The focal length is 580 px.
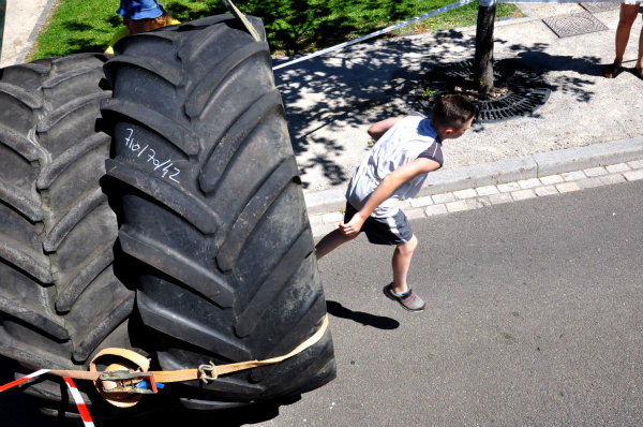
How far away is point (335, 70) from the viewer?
7.76 metres

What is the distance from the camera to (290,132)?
673cm

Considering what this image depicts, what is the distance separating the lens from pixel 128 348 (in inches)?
95.0

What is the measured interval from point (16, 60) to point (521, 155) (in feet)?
24.2

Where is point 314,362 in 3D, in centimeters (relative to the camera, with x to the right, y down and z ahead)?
(-3, 64, 253)

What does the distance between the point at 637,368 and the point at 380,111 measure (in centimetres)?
395

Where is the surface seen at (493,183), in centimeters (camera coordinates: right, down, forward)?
(171, -29, 582)

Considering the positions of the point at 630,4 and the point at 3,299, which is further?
the point at 630,4

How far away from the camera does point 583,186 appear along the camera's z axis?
221 inches

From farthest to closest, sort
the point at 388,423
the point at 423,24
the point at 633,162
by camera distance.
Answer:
the point at 423,24, the point at 633,162, the point at 388,423

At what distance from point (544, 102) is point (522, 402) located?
406 cm

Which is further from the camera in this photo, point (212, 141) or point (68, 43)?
point (68, 43)

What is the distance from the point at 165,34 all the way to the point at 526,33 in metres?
6.83

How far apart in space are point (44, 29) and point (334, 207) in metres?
6.89

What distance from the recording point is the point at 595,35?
7.81 m

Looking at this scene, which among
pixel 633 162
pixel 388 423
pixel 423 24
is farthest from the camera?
pixel 423 24

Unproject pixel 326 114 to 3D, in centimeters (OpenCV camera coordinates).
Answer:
(6, -117, 693)

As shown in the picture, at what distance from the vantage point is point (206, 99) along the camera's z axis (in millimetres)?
2225

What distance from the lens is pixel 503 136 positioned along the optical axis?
6242mm

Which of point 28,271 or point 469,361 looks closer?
point 28,271

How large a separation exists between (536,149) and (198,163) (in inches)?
186

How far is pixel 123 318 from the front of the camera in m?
2.35

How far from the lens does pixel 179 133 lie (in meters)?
2.13
